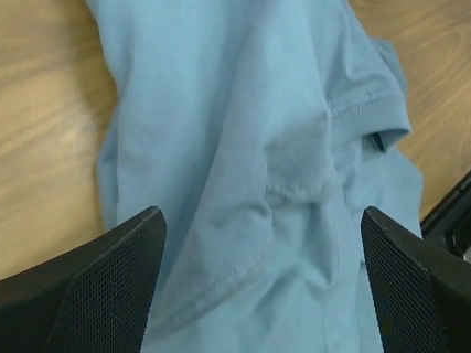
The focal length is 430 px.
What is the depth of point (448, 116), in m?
0.416
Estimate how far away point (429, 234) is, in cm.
37.0
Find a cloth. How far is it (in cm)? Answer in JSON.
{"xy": [259, 120], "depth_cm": 19.5}
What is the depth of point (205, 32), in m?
0.231
